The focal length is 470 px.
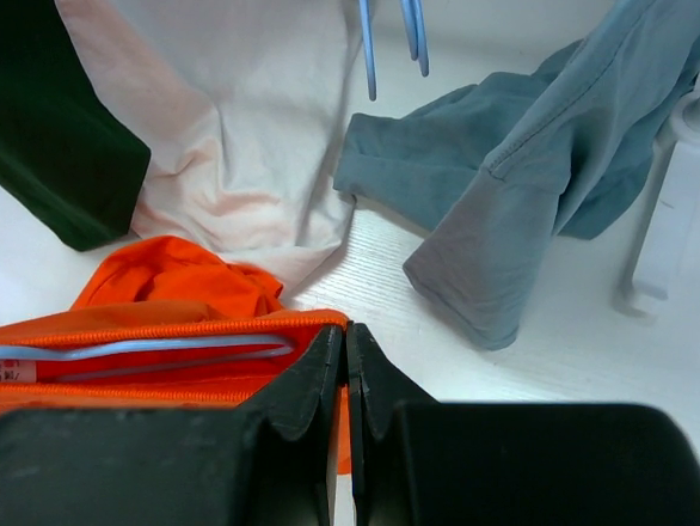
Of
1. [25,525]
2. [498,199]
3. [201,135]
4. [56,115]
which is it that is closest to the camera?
[25,525]

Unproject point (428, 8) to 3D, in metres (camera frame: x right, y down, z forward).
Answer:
(0.087, -0.282, 0.523)

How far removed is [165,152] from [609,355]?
449 mm

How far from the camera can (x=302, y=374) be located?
0.098 metres

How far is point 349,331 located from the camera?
0.131 metres

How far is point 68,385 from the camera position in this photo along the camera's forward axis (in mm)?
151

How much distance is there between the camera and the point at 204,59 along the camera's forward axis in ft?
1.498

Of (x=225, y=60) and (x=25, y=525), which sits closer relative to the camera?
(x=25, y=525)

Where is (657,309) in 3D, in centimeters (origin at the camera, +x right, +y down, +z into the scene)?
(24.7, 3.7, 37.8)

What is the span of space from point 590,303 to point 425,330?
14.4 centimetres

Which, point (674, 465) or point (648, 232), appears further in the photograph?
point (648, 232)

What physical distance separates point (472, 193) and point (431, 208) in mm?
209

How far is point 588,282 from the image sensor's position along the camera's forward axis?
415 mm

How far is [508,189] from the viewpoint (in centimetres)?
20.9

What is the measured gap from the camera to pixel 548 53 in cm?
48.5

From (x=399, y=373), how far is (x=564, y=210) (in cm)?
18.7

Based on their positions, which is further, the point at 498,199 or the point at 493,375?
the point at 493,375

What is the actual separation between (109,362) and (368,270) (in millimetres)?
310

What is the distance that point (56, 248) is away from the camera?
50.3 centimetres

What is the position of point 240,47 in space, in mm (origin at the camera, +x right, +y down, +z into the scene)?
(-111, -219, 476)

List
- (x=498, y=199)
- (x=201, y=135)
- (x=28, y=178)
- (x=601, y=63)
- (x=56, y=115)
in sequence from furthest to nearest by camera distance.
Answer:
(x=201, y=135), (x=28, y=178), (x=56, y=115), (x=498, y=199), (x=601, y=63)

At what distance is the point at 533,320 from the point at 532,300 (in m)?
0.018

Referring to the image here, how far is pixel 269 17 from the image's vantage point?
0.479 m
